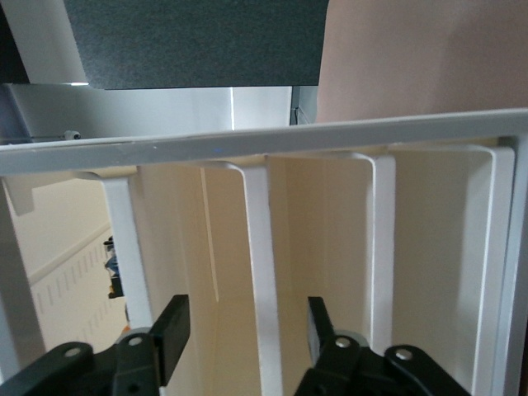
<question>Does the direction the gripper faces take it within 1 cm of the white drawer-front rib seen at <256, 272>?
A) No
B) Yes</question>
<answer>A</answer>
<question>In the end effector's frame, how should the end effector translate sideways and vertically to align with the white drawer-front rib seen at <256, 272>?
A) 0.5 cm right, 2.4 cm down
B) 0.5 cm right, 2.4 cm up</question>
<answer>B</answer>
